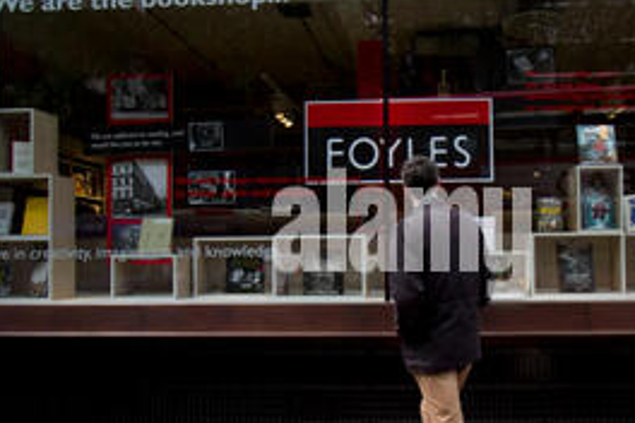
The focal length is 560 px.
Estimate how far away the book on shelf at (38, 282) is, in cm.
480.1
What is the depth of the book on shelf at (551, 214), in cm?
491.8
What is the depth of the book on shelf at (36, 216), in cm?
490.2
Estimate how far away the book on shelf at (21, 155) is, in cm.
491.0
